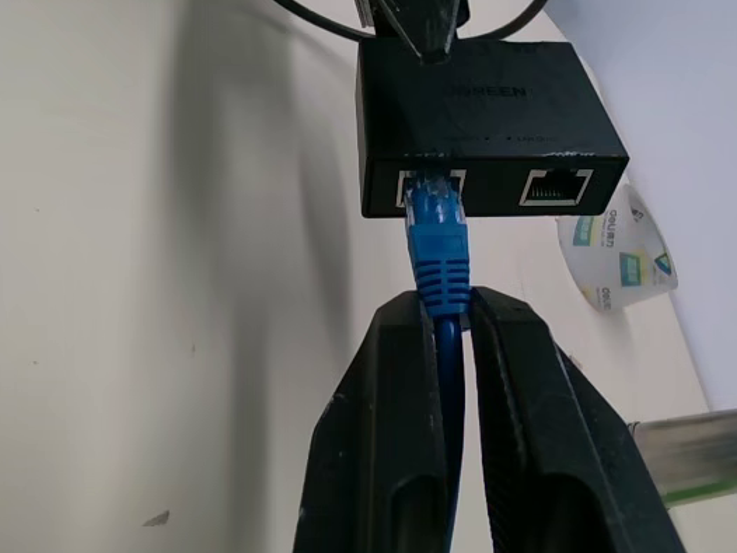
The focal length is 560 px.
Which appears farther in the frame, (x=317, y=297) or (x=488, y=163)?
(x=317, y=297)

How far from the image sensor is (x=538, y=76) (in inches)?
5.33

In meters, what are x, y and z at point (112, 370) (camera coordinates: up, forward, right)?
(-0.024, 0.147, -0.067)

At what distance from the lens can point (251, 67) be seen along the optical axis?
235 millimetres

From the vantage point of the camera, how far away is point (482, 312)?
0.292 ft

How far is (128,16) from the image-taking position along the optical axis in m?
0.195

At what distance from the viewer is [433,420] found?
6.5 centimetres

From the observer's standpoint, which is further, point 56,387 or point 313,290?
point 313,290

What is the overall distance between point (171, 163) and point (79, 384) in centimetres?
8.0

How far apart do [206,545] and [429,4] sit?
144mm

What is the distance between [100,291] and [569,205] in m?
0.128

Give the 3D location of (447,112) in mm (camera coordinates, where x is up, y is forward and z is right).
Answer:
(38, 127, 19)

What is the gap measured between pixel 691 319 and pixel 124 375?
649mm

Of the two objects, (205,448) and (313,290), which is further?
(313,290)

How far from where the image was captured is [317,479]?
0.064 m

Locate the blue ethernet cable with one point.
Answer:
(439,245)

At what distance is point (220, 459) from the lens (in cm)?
16.1

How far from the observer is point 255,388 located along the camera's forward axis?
0.180 metres
